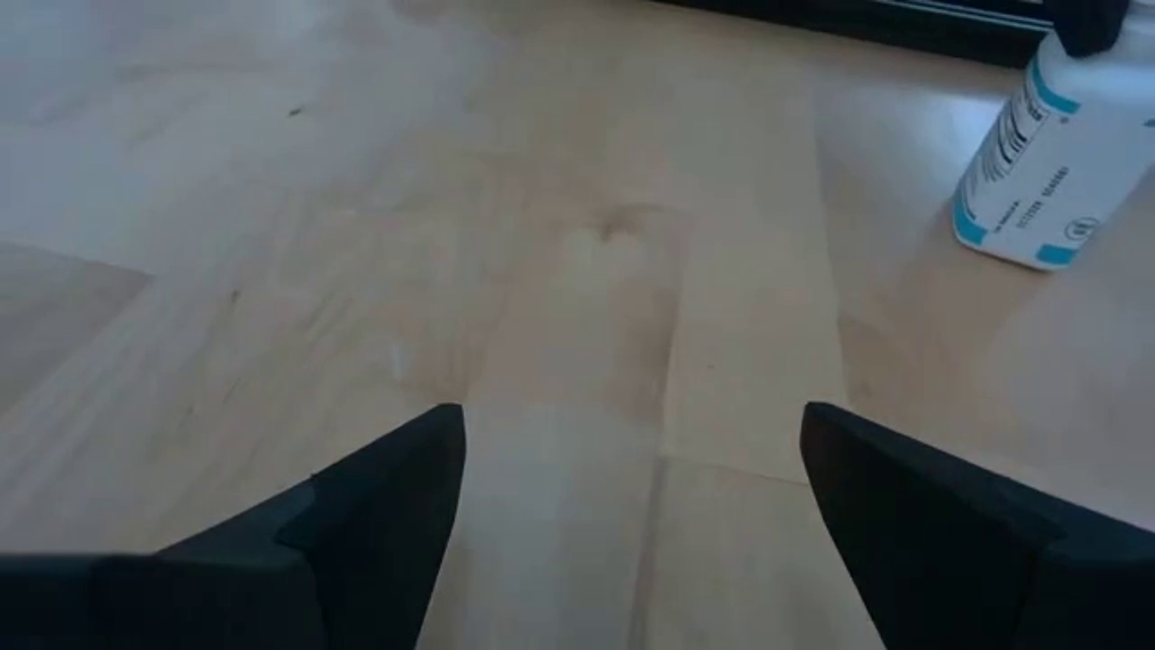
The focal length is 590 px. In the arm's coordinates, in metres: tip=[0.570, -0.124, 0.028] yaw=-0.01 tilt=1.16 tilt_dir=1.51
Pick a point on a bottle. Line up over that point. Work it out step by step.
Bottle: pixel (1065, 156)
Spot straight below the gripper: (615, 502)
Gap right in the image ≈ 0.137 m
Gap up in the image ≈ 0.100 m
Image right, in the arm's axes = (cos(yaw), sin(yaw)) = (cos(-0.01), sin(-0.01)) = (1.000, -0.010)
Image up, in the arm's axes = (-sin(yaw), cos(yaw)) = (0.010, 1.000)
Move = gap right · image right + gap up · image up = 0.137 · (1.000, -0.010) + 0.100 · (0.010, 1.000) = (0.138, 0.099) m
New position = tip + move = (0.570, -0.124) + (0.138, 0.099) = (0.708, -0.025) m
Length of the move = √(0.138² + 0.099²) = 0.170 m
Lined up before moving (within 0.02 m)? 0.170 ≥ 0.02, so no
